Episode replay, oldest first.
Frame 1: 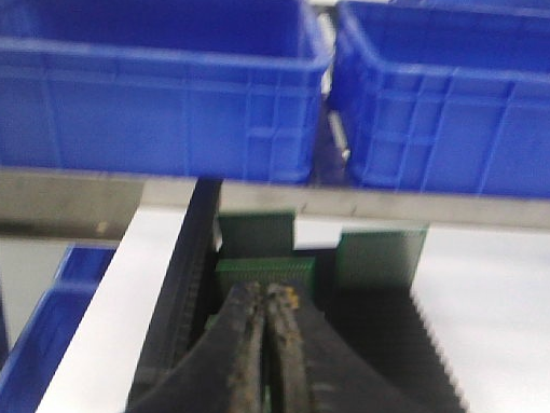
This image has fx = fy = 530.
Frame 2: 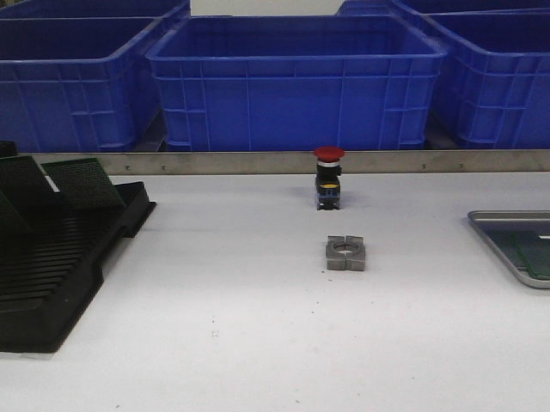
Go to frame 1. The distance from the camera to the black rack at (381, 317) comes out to 0.39 meters.
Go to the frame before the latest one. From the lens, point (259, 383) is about 0.10 meters away.
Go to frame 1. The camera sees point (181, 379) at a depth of 0.08 meters.
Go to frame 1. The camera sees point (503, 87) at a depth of 0.54 meters.
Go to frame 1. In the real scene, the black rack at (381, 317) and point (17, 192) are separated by 0.42 meters, point to point.
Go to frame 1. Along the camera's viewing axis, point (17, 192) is 0.59 meters out.
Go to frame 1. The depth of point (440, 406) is 0.31 meters.
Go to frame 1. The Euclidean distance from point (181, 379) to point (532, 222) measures 0.62 meters.
